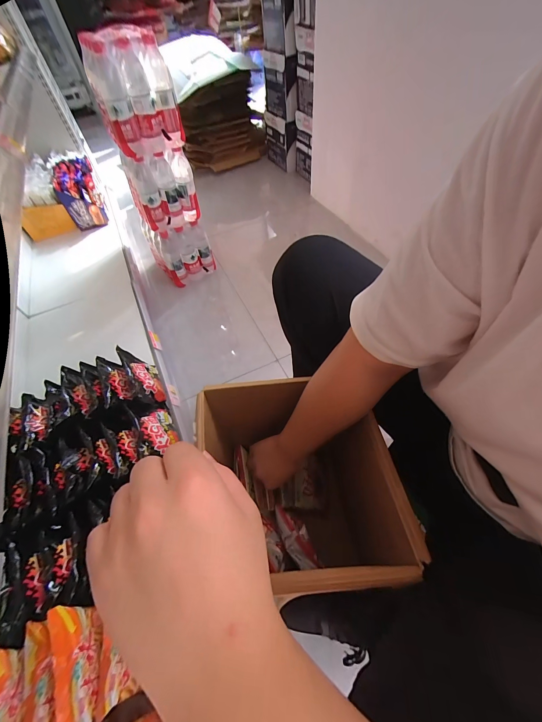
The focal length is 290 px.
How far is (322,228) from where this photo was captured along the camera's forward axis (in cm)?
134.1

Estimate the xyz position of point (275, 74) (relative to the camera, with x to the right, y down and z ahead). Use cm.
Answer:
(2.2, -127.3, 129.3)

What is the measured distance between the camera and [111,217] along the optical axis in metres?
1.188

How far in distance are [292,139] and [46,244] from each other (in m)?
1.213

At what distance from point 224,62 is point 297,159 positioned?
522 millimetres

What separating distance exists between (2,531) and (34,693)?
0.232m

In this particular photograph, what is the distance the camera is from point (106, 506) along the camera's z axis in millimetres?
509

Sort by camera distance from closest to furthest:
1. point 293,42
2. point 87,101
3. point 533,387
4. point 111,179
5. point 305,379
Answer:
point 533,387
point 305,379
point 293,42
point 111,179
point 87,101

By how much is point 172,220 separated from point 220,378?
21.38 inches

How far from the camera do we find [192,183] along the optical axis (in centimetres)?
93.1

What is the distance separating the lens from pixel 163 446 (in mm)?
589

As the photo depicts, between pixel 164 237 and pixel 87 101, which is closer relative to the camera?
pixel 164 237

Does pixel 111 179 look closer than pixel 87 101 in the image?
Yes

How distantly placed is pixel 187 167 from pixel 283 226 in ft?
1.784

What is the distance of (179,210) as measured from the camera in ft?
3.074

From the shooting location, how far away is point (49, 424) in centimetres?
59.8

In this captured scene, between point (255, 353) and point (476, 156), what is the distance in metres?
0.753

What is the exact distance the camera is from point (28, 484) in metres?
0.541

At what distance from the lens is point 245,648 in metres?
0.127

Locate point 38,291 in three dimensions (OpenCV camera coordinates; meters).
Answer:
(-0.794, -0.239, 0.993)

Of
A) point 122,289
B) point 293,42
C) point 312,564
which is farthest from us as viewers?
point 293,42

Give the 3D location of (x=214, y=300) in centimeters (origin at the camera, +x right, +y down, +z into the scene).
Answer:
(-23.0, -24.6, 118.5)

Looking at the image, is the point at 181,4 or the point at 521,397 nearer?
the point at 521,397
